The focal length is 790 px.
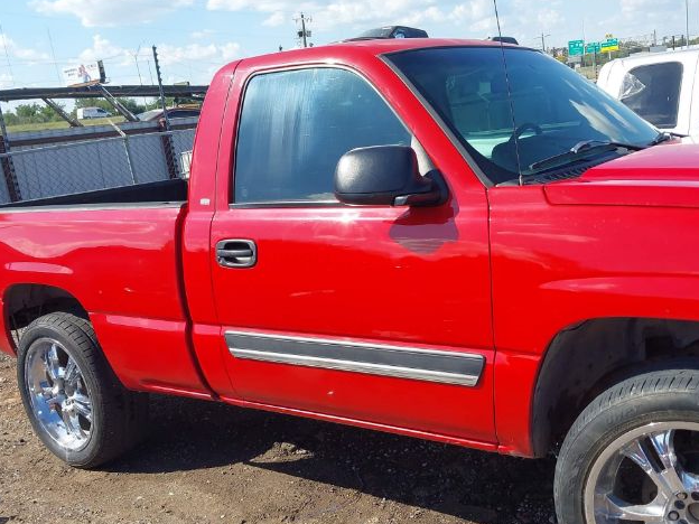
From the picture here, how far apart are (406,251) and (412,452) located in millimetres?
1571

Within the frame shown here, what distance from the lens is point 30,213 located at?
13.8 ft

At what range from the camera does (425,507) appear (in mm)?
3494

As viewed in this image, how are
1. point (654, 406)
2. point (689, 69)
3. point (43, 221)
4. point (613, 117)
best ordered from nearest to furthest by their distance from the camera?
point (654, 406) < point (613, 117) < point (43, 221) < point (689, 69)

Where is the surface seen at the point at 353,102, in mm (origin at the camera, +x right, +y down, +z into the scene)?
(17, -637, 3166)

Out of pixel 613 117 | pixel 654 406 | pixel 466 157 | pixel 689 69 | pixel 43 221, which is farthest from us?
pixel 689 69

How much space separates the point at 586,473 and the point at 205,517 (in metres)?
1.89

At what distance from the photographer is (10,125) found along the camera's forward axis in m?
29.1

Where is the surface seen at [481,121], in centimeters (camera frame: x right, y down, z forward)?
(51, -54, 303)

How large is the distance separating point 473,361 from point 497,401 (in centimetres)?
16

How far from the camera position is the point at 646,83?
637cm

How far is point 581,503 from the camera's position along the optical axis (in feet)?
8.31

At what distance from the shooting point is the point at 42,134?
617 inches

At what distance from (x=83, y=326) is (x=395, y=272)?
2042 mm

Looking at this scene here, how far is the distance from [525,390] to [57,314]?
8.89 feet

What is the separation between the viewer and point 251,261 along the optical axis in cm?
324

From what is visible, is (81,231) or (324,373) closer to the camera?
(324,373)

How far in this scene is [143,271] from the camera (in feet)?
11.9

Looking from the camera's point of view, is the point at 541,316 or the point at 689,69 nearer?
the point at 541,316

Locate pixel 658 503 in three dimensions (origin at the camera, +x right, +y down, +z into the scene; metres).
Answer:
(0.98, 0.77, 2.47)

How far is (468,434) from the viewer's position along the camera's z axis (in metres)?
2.85

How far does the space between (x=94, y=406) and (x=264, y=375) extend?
1.24 meters

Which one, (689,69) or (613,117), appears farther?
(689,69)
